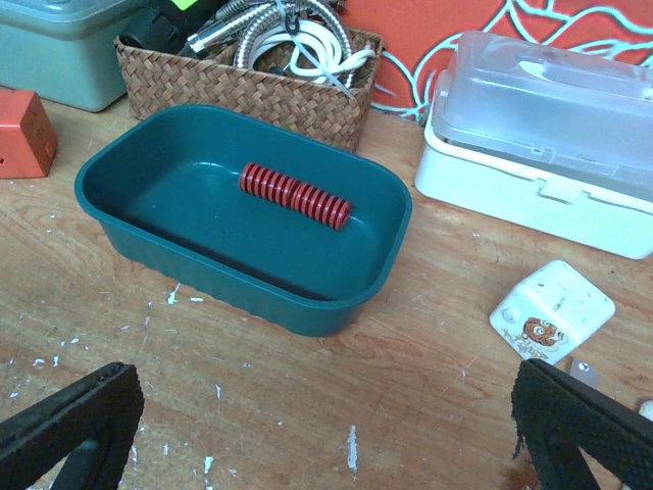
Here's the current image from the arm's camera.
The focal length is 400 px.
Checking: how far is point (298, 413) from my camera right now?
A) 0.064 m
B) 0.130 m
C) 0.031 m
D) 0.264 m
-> D
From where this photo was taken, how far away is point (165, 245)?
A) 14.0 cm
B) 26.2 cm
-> B
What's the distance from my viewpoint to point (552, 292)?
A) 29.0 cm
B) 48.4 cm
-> A
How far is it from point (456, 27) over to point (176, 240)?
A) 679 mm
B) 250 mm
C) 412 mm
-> C
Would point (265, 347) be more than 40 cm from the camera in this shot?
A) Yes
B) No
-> B
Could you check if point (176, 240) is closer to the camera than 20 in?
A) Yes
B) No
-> A
